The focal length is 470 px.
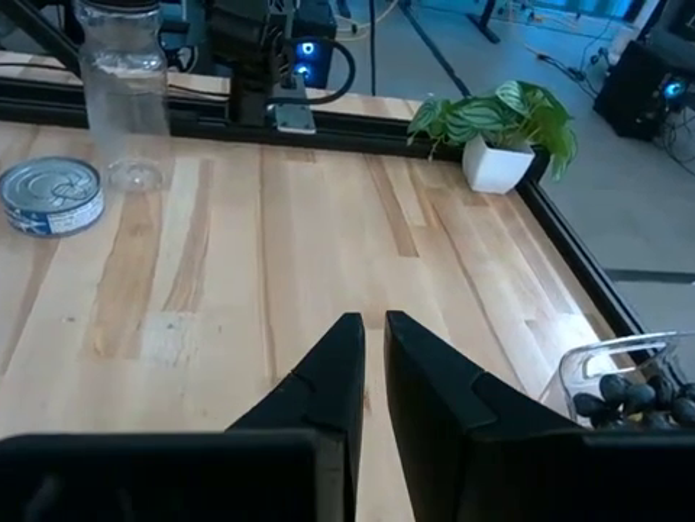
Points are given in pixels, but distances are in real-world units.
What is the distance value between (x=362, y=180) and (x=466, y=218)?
137 millimetres

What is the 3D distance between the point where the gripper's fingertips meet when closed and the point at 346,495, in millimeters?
48

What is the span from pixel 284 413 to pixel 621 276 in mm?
2287

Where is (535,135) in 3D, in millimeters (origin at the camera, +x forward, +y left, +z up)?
(580, -230, 154)

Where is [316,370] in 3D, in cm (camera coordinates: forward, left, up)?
(7.5, 0.5, -1.7)

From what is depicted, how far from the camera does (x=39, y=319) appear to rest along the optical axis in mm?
358

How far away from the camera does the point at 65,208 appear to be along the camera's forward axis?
0.411m

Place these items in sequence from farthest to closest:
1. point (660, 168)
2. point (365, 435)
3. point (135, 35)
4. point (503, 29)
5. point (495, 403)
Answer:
point (503, 29) → point (660, 168) → point (135, 35) → point (365, 435) → point (495, 403)

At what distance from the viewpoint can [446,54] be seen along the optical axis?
143.93 inches

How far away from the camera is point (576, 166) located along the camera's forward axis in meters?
2.704

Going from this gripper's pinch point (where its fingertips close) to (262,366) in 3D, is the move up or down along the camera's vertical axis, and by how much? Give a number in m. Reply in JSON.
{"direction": "down", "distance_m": 0.065}

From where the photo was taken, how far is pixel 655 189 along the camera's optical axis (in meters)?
2.684

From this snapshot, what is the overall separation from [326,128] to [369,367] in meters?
0.375

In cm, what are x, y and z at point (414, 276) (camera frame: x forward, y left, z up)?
(48.5, -6.8, -1.5)

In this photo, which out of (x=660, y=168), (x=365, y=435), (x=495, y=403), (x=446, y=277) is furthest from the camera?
(x=660, y=168)

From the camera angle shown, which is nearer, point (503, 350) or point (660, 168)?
point (503, 350)

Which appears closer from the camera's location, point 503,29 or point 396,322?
point 396,322

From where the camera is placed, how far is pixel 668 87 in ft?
9.697

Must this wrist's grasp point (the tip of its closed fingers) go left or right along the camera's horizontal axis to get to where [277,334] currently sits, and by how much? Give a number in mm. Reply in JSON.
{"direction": "left", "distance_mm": 67}

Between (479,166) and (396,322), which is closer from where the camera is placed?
(396,322)

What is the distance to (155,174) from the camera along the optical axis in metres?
0.497

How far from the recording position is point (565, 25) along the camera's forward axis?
4.691 m

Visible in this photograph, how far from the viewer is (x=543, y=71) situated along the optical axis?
3.810 m

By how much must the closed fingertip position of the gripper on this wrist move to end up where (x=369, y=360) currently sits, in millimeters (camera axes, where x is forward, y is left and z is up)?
(288, -10, -66)

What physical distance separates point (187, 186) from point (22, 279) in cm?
18.9

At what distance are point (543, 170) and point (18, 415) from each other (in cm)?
61.3

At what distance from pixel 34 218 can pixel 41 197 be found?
2.1 centimetres
